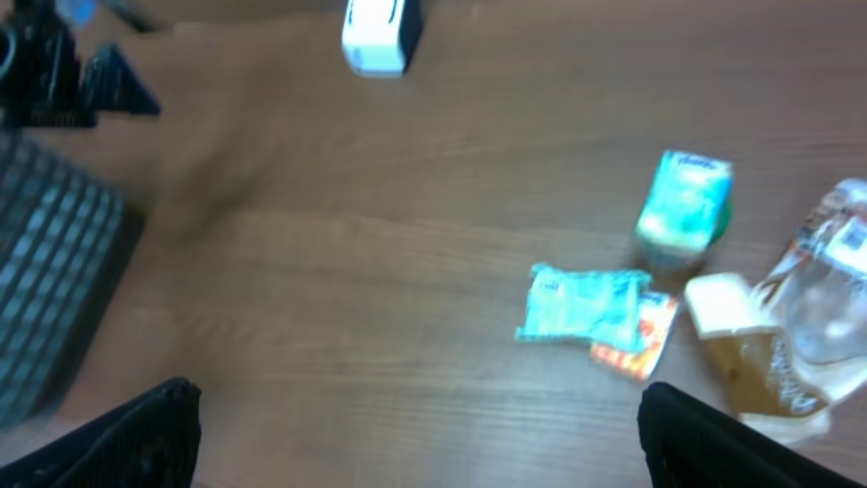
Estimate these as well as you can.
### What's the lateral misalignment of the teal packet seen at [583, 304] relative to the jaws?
Close to 13.8 centimetres to the right.

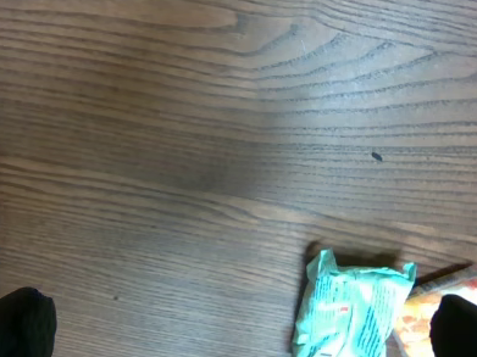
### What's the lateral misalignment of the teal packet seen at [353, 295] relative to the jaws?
Close to 7.8 centimetres to the right.

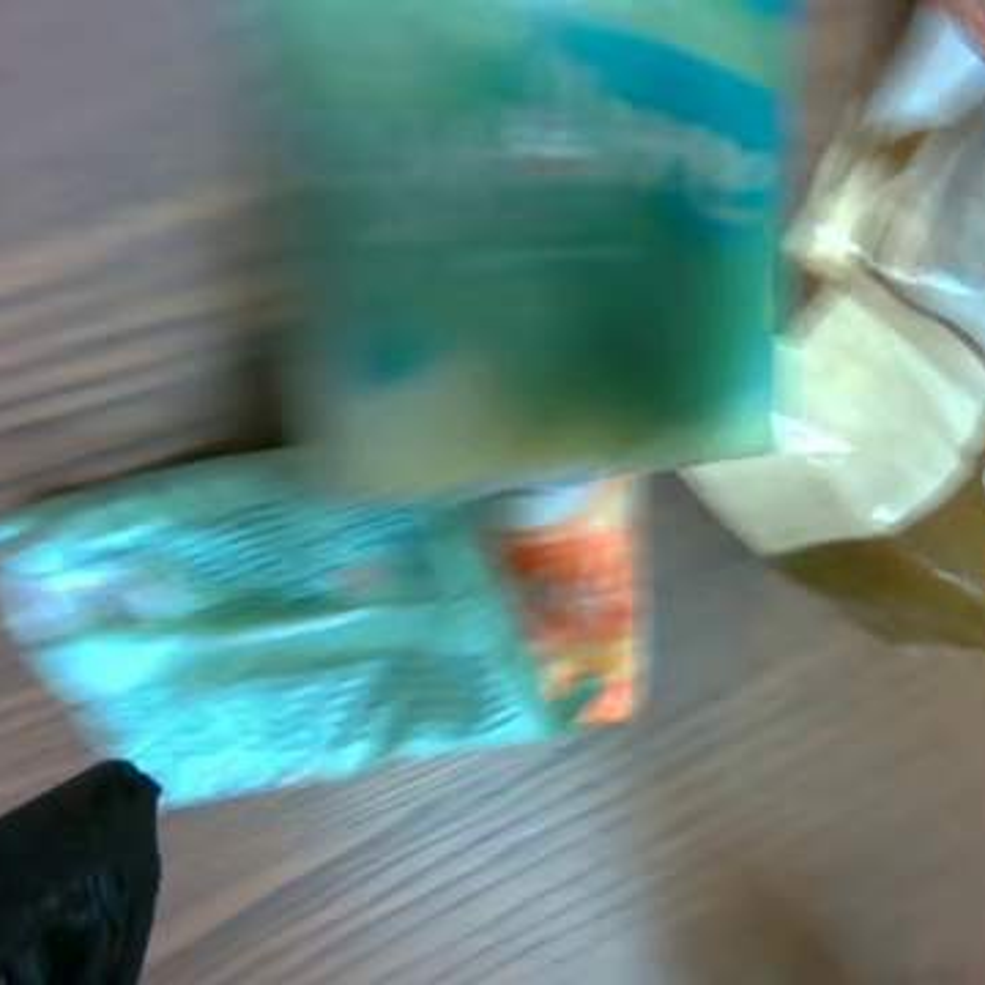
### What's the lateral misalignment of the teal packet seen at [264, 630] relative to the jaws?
Close to 8.2 centimetres to the left.

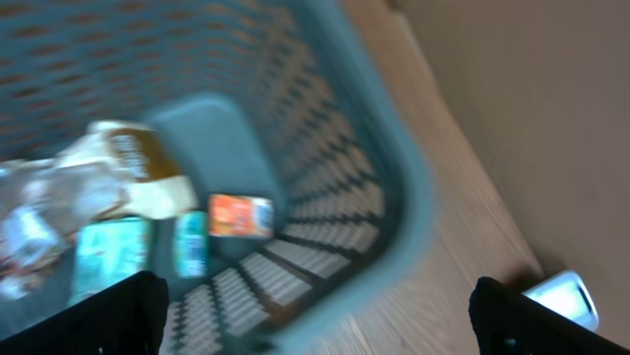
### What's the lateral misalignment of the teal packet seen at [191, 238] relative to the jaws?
Close to 14.2 centimetres to the left.

